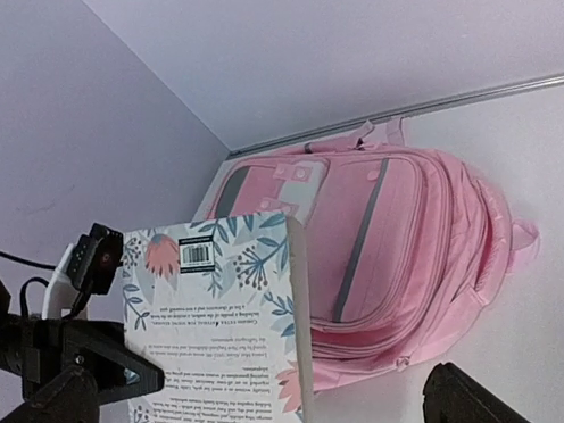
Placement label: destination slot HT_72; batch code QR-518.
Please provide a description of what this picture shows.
A book with a floral-patterned cover appears upside down beside a black gripper, with a pink backpack lying on a pale surface behind it.
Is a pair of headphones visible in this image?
No, there is not.
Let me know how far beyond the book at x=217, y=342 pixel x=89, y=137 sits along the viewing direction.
Roughly 0.466 meters.
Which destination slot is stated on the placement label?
HT_72
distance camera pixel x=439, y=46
Roughly 0.533 meters.
